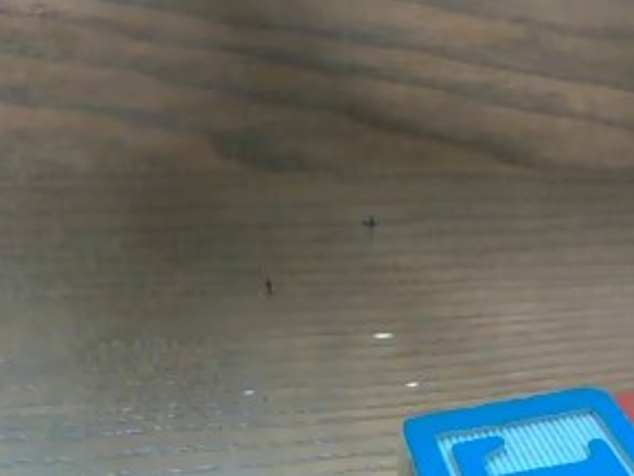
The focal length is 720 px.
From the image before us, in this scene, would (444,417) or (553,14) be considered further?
(553,14)

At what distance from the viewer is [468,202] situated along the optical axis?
234 millimetres

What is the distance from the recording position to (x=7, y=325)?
0.200m

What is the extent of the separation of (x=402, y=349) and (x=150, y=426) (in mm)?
78

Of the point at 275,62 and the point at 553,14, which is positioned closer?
the point at 275,62

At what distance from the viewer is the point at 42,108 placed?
213 mm

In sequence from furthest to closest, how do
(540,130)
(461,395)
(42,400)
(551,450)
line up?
(540,130)
(461,395)
(42,400)
(551,450)

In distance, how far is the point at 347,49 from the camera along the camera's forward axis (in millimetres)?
236

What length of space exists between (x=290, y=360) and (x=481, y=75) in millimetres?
117

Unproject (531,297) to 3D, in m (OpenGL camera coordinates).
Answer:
(0.072, -0.020, -0.233)

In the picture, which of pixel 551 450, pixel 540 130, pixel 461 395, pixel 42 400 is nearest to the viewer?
pixel 551 450

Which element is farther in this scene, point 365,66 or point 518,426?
point 365,66

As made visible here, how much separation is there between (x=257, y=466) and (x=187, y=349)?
0.039m

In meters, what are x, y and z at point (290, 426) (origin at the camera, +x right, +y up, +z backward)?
(-0.007, -0.056, -0.209)

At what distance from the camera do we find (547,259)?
0.236 m

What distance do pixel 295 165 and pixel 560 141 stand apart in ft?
0.311

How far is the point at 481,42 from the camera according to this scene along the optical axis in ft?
0.808

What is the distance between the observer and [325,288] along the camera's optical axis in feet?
0.720

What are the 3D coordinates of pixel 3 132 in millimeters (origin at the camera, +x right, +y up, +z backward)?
(-88, 29, -209)

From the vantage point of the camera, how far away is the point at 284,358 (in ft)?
0.698

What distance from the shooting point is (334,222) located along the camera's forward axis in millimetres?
224

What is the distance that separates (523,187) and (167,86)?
120 mm

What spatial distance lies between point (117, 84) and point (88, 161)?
0.082 ft
